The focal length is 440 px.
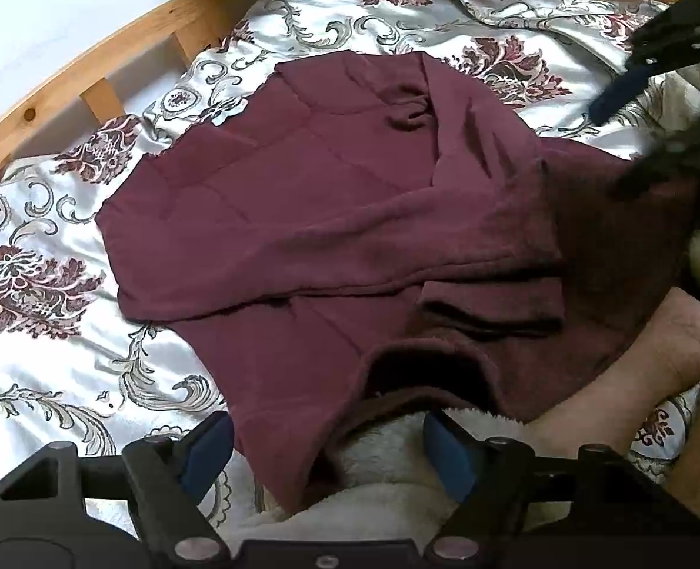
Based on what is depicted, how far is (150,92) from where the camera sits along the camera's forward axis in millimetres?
638

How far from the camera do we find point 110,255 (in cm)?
41.0

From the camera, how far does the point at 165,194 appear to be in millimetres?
458

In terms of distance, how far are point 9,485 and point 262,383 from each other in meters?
0.22

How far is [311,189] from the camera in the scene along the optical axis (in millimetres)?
418

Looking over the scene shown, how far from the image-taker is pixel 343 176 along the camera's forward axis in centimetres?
41.9

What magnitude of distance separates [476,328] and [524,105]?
314 mm

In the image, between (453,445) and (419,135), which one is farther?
(419,135)

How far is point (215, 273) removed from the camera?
36.8 centimetres

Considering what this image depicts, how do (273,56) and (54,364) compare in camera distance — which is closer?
(54,364)

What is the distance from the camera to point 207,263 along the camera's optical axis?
0.38m

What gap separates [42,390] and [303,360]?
8.75 inches

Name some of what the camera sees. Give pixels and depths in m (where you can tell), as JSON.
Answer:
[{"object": "cream fleece blanket", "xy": [382, 486]}, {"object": "maroon garment", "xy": [323, 215], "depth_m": 0.386}, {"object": "sleeve cuff", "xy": [493, 310], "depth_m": 0.269}]

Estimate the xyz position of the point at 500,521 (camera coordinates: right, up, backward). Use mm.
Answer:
(26, -40, -64)

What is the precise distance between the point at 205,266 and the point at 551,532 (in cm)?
36.3

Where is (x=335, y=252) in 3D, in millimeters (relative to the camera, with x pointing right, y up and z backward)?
(-11, 25, -347)

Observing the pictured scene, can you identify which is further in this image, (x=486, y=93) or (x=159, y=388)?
(x=486, y=93)

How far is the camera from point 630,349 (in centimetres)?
22.5
